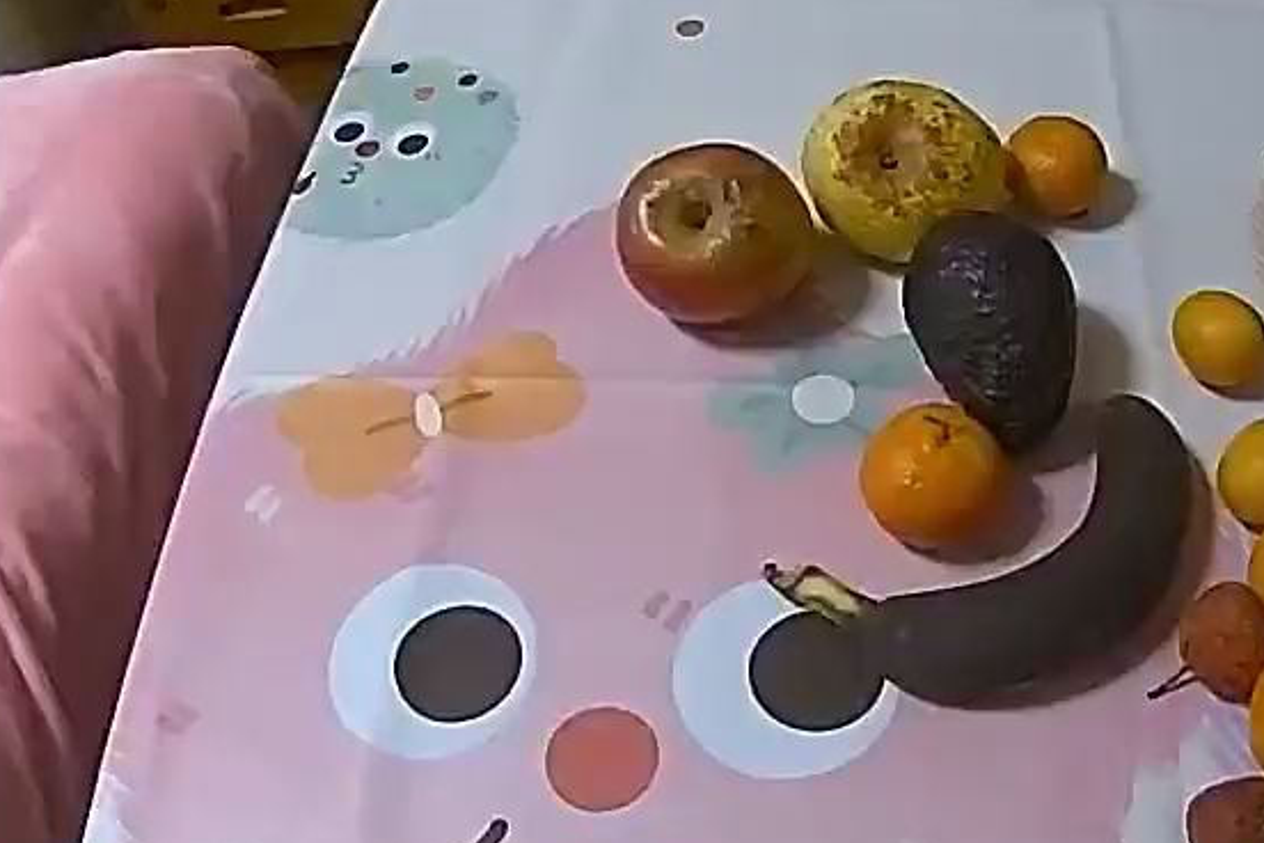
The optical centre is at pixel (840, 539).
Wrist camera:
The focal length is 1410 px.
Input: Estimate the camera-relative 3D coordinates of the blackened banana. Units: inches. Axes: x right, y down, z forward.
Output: [2.2, 0.3, 16.0]
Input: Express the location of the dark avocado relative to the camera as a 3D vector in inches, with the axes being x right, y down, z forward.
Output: [1.9, -2.8, 17.2]
